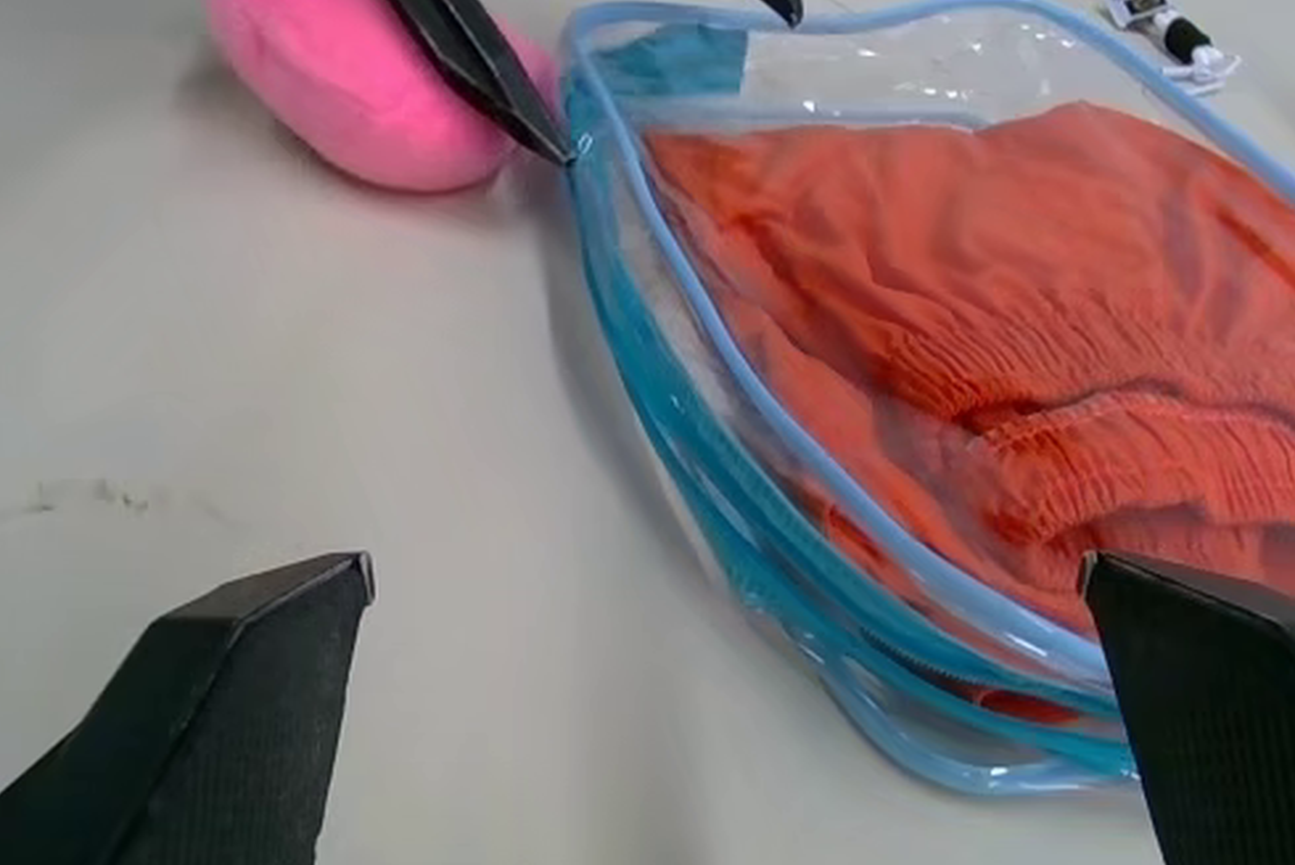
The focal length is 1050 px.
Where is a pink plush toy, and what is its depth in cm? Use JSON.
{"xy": [299, 17], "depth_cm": 26.6}
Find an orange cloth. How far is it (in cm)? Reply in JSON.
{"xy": [1045, 326], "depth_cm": 23.7}
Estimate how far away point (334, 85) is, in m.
0.264
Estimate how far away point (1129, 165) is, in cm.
29.3
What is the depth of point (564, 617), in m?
0.206
